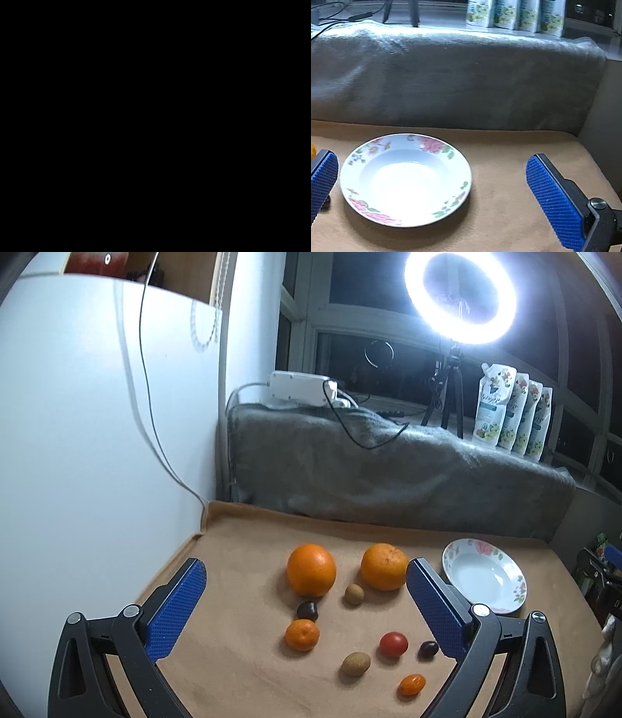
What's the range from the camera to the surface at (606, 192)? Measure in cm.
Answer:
32.9
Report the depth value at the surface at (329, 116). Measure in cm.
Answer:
37.0
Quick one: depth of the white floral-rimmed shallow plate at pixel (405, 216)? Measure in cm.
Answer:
26.0
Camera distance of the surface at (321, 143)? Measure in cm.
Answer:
35.3
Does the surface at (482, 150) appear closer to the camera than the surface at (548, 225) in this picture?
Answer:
nope
